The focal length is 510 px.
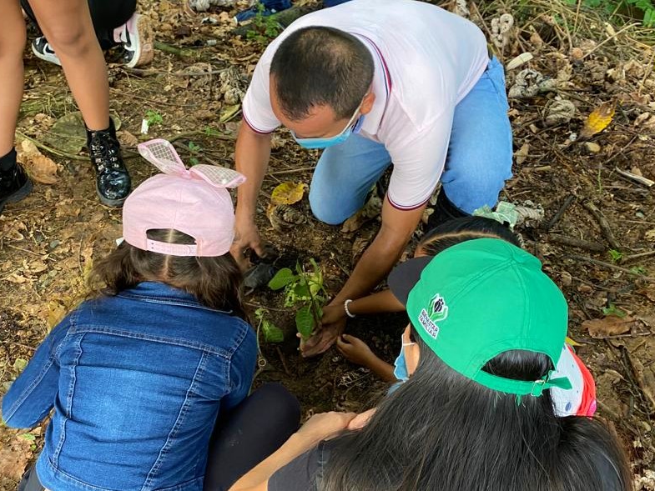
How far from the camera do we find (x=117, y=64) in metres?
3.40

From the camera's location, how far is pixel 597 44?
3678 mm

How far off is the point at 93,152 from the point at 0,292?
793 mm

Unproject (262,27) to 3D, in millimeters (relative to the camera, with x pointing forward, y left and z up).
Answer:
(3890, 497, 1667)

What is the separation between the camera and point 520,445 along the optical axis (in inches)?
43.5

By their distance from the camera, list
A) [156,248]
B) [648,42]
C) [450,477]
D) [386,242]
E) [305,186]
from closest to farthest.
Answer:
[450,477] → [156,248] → [386,242] → [305,186] → [648,42]

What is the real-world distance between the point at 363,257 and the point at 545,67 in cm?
238

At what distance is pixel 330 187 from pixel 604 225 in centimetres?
156

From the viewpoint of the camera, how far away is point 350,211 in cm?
272

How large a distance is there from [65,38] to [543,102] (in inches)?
113

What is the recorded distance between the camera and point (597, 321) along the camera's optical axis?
2.48 meters

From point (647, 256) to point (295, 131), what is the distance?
6.93 ft

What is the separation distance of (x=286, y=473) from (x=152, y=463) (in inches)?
16.4

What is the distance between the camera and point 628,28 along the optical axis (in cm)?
380

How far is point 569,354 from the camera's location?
1.64m

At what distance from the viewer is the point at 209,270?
5.00ft

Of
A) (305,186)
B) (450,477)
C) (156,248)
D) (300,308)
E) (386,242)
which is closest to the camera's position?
(450,477)

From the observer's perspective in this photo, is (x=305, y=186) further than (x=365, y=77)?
Yes

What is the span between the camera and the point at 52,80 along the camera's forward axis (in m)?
3.23

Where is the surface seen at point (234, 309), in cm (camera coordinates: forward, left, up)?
(164, 30, -21)

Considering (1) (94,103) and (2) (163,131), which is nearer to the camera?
(1) (94,103)

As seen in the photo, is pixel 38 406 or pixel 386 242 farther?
pixel 386 242

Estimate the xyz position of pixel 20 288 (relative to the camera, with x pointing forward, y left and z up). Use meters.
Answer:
(2.36, 1.43, -0.20)
